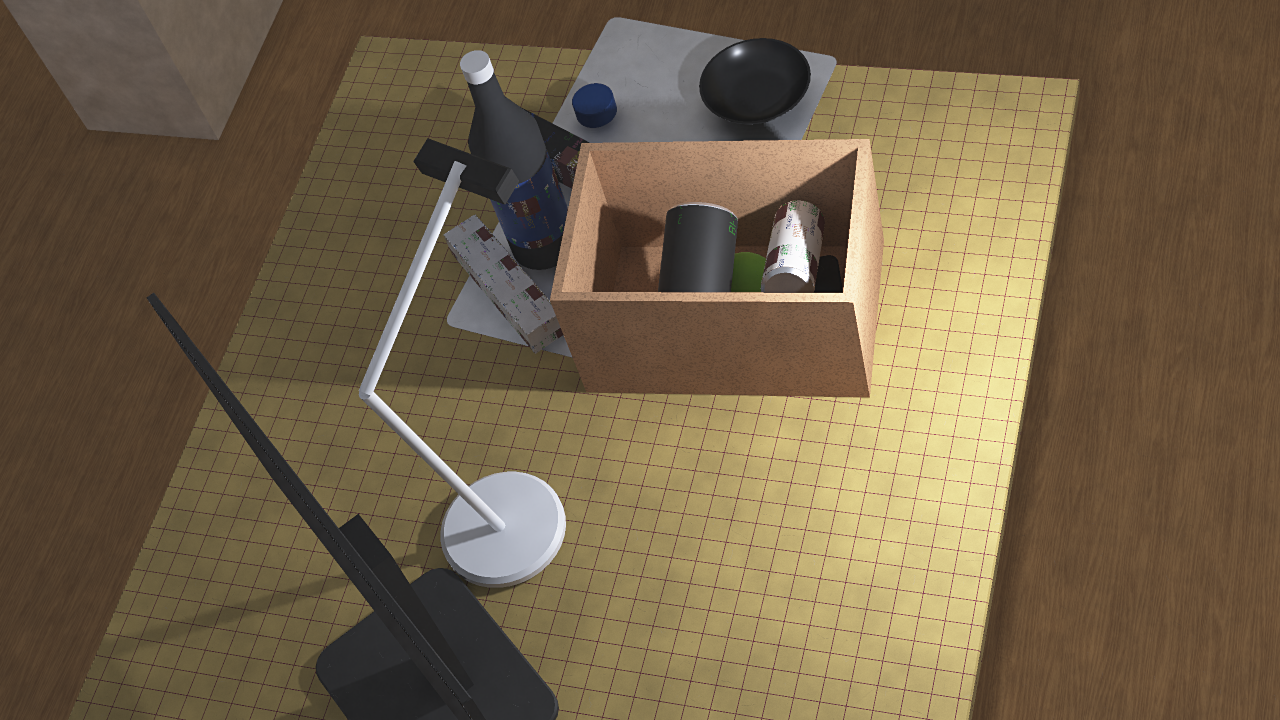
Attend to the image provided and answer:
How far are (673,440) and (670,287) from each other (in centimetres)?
16.4

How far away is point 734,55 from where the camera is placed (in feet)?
7.299

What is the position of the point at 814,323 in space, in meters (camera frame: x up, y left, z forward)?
(0.035, -0.169, 1.855)

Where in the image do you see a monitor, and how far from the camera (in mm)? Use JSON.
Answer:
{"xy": [368, 647], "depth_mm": 1895}

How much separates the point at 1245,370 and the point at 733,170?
4.141ft

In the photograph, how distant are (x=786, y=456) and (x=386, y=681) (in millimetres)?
456

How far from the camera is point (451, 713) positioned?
6.028 feet

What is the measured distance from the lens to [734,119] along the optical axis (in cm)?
217.7

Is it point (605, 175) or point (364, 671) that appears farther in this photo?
point (605, 175)

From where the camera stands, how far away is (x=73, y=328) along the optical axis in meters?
3.410

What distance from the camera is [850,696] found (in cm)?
177.9

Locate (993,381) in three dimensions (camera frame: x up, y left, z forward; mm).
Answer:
(-22, -358, 1937)

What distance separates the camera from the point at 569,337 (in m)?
1.939

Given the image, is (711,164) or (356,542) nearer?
(356,542)

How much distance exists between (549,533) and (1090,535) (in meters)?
1.168

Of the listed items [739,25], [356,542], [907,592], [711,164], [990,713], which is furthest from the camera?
[739,25]

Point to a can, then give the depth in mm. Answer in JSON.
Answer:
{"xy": [794, 249], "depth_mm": 1911}

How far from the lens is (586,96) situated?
2.226 meters

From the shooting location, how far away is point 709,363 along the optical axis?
1943 mm
